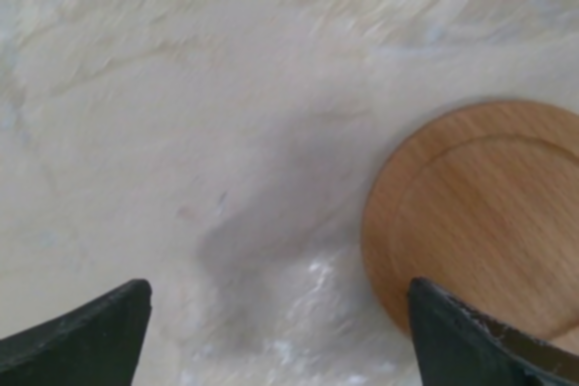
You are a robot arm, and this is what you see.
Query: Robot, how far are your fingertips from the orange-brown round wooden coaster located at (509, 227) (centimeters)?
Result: 7.8
